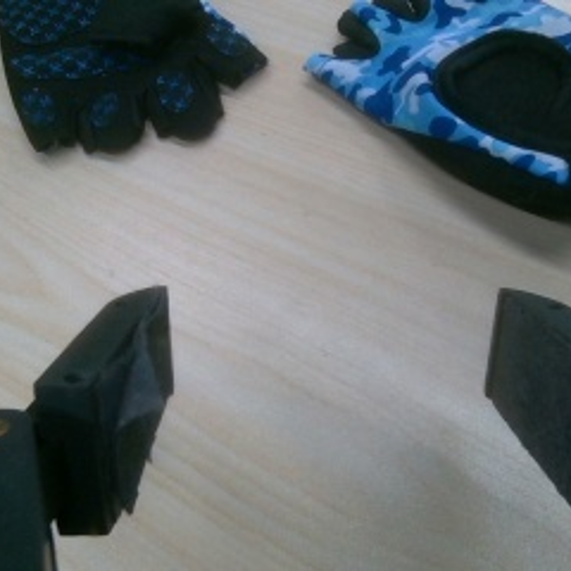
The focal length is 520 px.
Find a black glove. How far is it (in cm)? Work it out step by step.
Pixel: (117, 65)
Endpoints: (5, 76), (248, 76)
Apparent size = 248 - 5 = 243 px
Physical size ≈ 9.0 cm
Depth = focal length · physical size / apparent size = 520 · 9.0 / 243 = 19.3 cm
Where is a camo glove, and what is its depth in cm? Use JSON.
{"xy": [517, 91], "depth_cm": 16.4}
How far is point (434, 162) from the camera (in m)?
0.167
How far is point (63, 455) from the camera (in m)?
0.066
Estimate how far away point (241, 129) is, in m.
0.183
